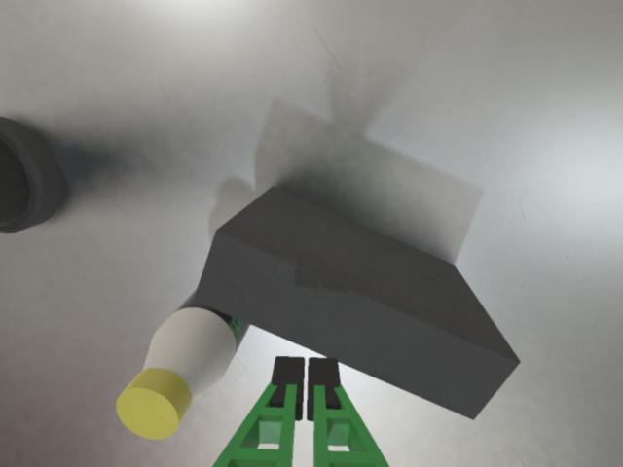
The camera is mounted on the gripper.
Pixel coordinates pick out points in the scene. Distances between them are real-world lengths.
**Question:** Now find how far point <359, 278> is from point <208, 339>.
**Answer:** 88 millimeters

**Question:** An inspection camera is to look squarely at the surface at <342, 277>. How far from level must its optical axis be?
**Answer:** 0 deg

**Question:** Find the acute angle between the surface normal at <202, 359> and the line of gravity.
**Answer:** 70 deg

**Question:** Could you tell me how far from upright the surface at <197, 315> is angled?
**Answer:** 0 deg

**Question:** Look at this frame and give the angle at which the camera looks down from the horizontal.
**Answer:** 70 deg

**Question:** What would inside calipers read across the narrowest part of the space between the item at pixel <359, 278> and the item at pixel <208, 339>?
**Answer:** 24 millimeters

